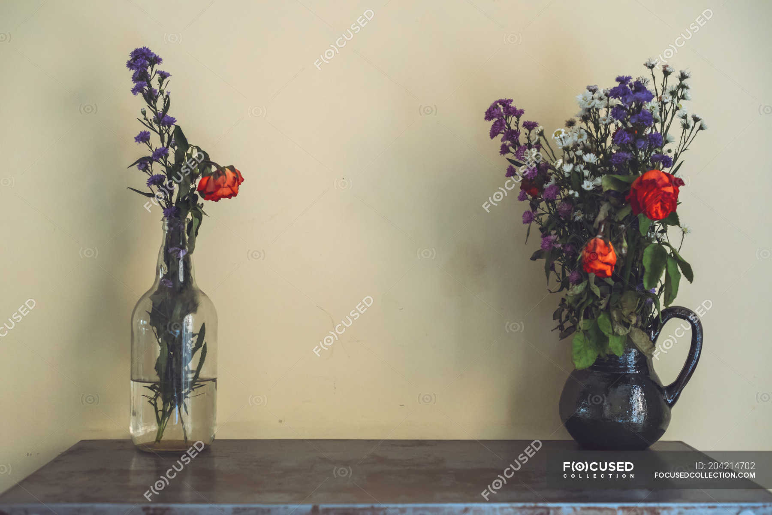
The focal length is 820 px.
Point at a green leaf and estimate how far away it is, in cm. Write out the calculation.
Position in the image: (671, 280)
Endpoints: (668, 305), (673, 257)
Span in the image = √((673 − 668)² + (305 − 257)²) = 48 px
True span ≈ 5.9 cm
Depth = focal length × true span ÷ span in the image = 820 × 5.9 ÷ 48 = 100.8 cm
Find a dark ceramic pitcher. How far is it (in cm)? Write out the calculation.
Position in the image: (626, 394)
Endpoints: (574, 438), (702, 330)
Span in the image = √((702 − 574)² + (438 − 330)²) = 167 px
True span ≈ 21.5 cm
Depth = focal length × true span ÷ span in the image = 820 × 21.5 ÷ 167 = 105.6 cm
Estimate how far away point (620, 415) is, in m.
1.037
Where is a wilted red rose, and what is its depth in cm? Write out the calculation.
Position in the image: (655, 194)
Endpoints: (631, 206), (683, 180)
Span in the image = √((683 − 631)² + (206 − 180)²) = 58 px
True span ≈ 6.7 cm
Depth = focal length × true span ÷ span in the image = 820 × 6.7 ÷ 58 = 94.7 cm
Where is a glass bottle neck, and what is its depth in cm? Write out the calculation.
Position in the image: (174, 257)
Endpoints: (172, 219), (176, 289)
Span in the image = √((176 − 172)² + (289 − 219)²) = 70 px
True span ≈ 9.1 cm
Depth = focal length × true span ÷ span in the image = 820 × 9.1 ÷ 70 = 106.6 cm
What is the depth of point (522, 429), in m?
1.193
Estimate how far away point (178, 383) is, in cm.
105.5
